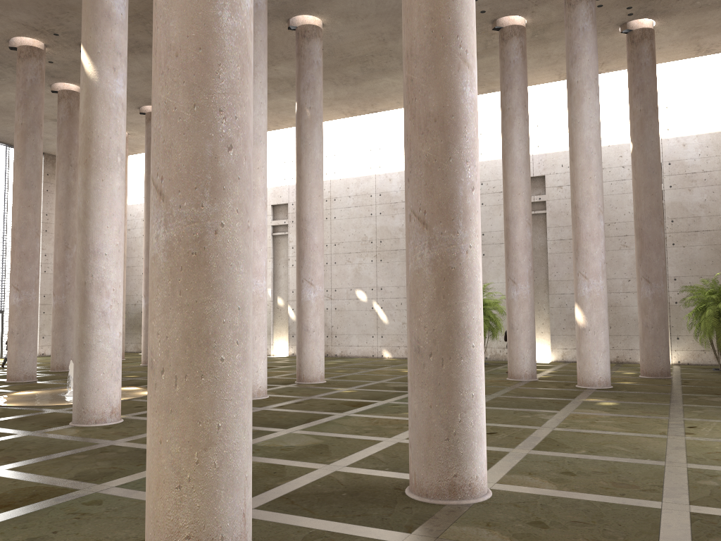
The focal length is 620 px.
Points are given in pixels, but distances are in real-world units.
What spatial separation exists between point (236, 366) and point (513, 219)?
14375 mm

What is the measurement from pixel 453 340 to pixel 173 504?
3005 millimetres

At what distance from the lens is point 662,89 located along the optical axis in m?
23.1

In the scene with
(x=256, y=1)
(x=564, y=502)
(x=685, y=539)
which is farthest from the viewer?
(x=256, y=1)

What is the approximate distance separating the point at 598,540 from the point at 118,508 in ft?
14.3

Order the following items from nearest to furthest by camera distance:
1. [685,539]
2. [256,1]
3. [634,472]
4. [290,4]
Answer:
1. [685,539]
2. [634,472]
3. [256,1]
4. [290,4]

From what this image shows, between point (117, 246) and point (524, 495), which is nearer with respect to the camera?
point (524, 495)

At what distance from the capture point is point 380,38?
19.5 metres

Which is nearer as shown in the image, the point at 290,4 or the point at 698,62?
the point at 290,4

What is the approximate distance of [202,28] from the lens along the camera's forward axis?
475cm

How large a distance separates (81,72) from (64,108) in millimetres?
13181

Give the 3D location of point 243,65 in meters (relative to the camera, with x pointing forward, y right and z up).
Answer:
(4.95, -0.92, 1.62)

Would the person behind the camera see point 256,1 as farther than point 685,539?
Yes

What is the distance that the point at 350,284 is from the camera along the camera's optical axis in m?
28.4

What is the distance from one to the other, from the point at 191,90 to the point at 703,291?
20387mm

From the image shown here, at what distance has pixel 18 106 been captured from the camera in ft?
62.8

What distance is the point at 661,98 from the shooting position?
23058 mm

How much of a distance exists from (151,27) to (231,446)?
679 inches

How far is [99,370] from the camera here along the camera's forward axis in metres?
10.8

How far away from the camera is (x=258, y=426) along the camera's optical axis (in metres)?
10.5

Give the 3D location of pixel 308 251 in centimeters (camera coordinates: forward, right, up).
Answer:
(1759, -148, 55)

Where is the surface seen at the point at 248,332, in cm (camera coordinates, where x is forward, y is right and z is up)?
(488, -87, -48)

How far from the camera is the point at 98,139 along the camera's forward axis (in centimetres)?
1112
